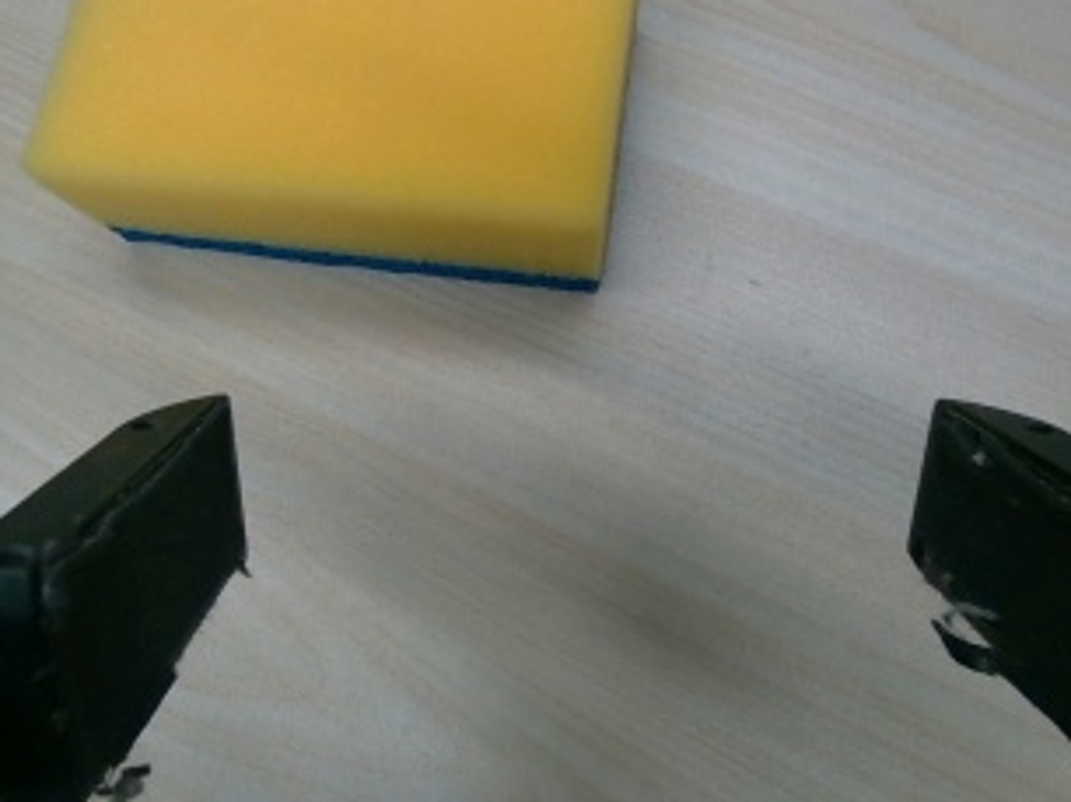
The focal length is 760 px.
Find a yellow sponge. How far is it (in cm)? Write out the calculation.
Pixel: (323, 110)
Edges: (55, 70), (616, 126)
Apparent span = √((616 - 55)² + (126 - 70)²) = 564 px
True span ≈ 10.7 cm
Depth = focal length × true span / apparent span = 760 × 10.7 / 564 = 14.4 cm
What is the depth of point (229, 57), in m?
0.141
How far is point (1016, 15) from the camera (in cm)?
16.7
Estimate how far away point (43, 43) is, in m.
0.190
